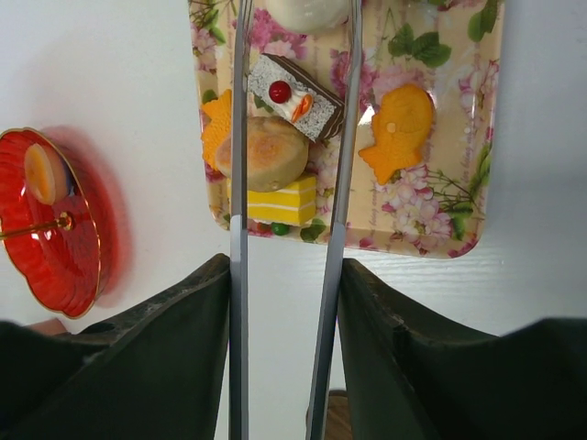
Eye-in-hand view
> If the orange fish biscuit at (402,123) slid into the yellow cake at (290,205), which way would the yellow cake at (290,205) get knocked from the camera's view, left or right?
left
> If the arm swaps the places of the orange fish biscuit at (402,123) and the yellow cake at (290,205), which way does the yellow cake at (290,205) travel in the image, left or right?
right
> Rotating the picture 90 degrees counterclockwise, which would sit farther right, the yellow cake at (290,205) or the orange fish biscuit at (402,123)?
the yellow cake
> Is the part of the flowered tray at (443,48) lost if only the left half of the frame is kept?
yes
